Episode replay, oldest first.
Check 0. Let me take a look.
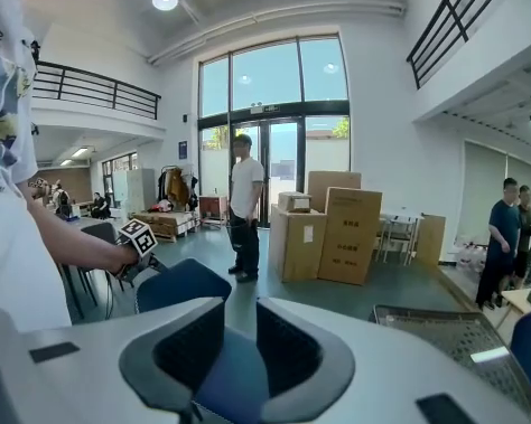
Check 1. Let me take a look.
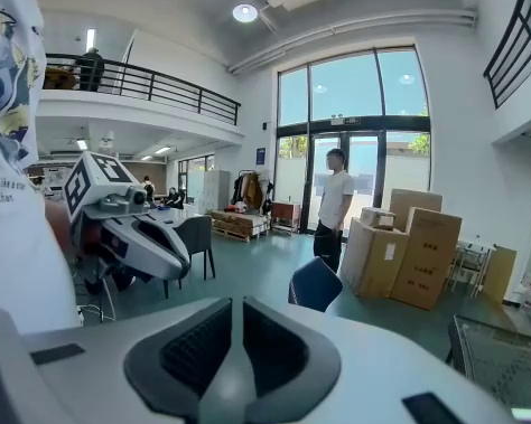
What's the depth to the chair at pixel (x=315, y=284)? 0.74 m
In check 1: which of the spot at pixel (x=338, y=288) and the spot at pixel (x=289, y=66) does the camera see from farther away The spot at pixel (x=289, y=66)
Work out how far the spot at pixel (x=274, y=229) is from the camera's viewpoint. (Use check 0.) 2.24 m
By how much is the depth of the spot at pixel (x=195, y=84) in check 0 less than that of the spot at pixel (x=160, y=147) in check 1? 1.11 m
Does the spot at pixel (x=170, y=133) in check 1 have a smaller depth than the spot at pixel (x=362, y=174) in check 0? No
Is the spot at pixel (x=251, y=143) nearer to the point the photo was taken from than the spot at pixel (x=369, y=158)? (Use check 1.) No
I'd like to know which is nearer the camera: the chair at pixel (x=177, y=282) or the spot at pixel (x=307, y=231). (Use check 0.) The chair at pixel (x=177, y=282)
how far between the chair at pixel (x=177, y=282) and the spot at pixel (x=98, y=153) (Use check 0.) 6.81 m
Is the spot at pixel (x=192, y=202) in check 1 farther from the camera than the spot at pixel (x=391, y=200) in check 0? Yes
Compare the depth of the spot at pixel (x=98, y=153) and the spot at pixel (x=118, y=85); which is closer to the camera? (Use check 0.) The spot at pixel (x=118, y=85)
